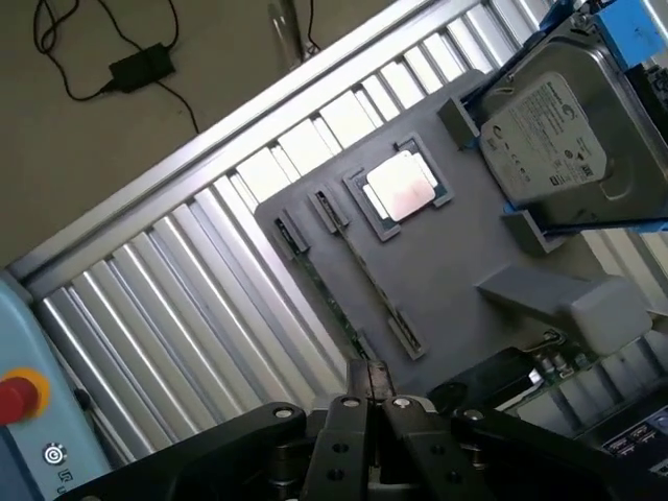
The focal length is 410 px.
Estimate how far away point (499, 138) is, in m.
0.271
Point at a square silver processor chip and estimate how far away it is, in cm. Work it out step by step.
Location: (402, 183)
Edge pixels: (371, 204), (429, 168)
Size in pixels = √((429 - 371)² + (204 - 168)²) = 68 px
Real size ≈ 5.0 cm
Depth = focal length × real size / size in pixels = 410 × 5.0 / 68 = 30.1 cm
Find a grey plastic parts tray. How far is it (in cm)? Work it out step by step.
Location: (388, 271)
Edge pixels: (322, 319), (503, 204)
Size in pixels = √((503 - 322)² + (319 - 204)²) = 214 px
Real size ≈ 16.6 cm
Depth = focal length × real size / size in pixels = 410 × 16.6 / 214 = 31.8 cm
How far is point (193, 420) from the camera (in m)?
0.332
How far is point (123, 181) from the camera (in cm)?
117.8
